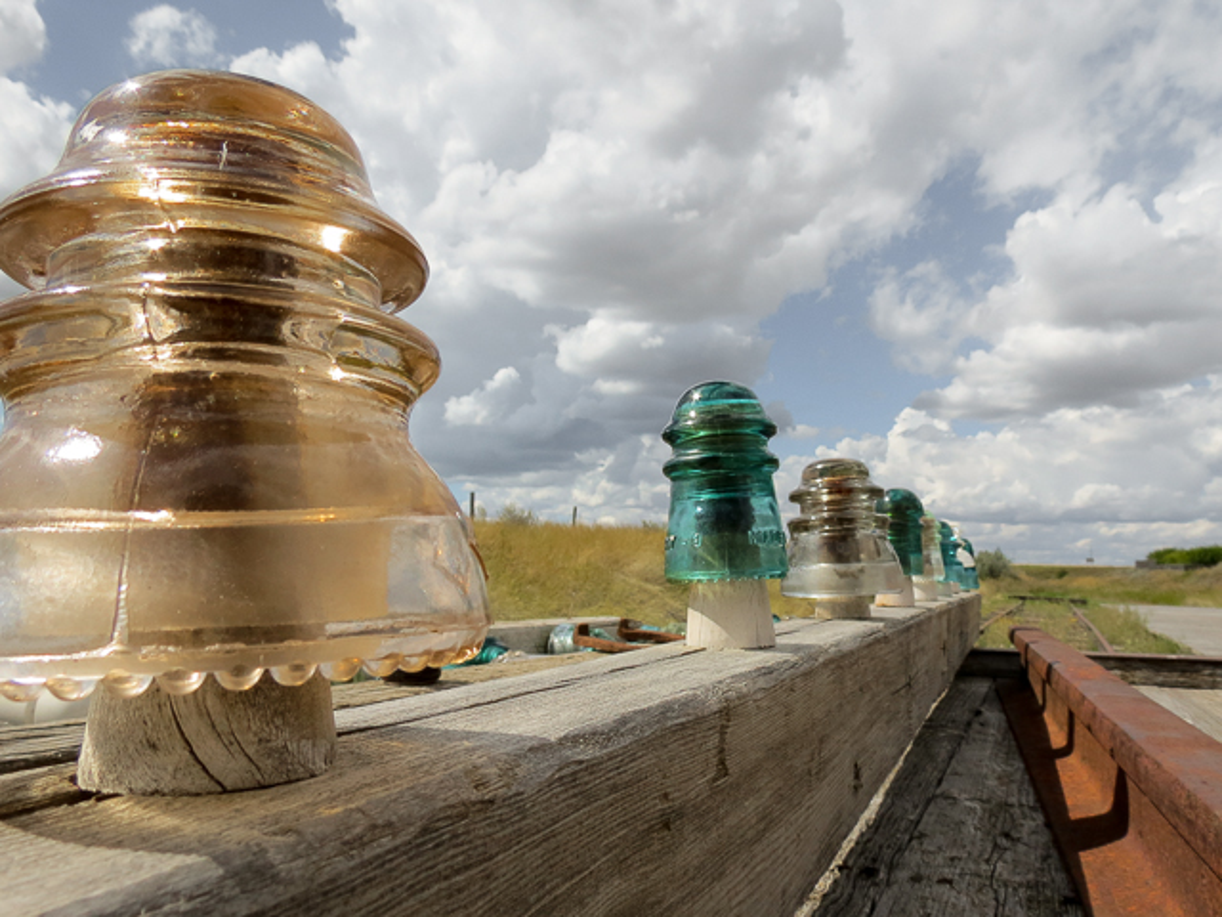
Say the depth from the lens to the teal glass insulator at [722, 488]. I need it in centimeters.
45.3 cm
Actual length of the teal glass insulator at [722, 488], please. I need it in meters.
0.100 m
